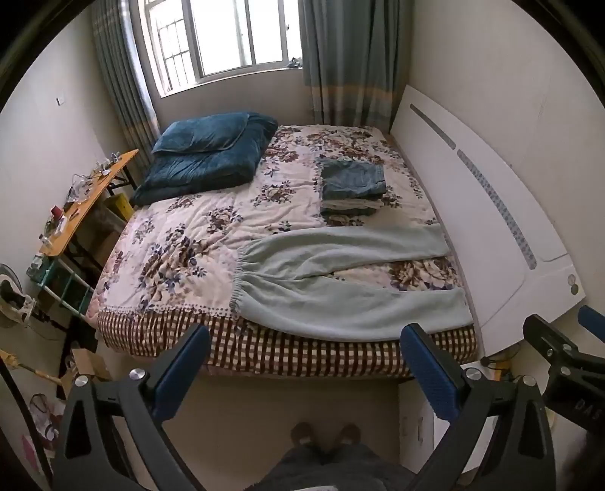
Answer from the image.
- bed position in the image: (189, 234)
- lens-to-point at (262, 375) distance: 0.634 m.
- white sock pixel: No white sock visible.
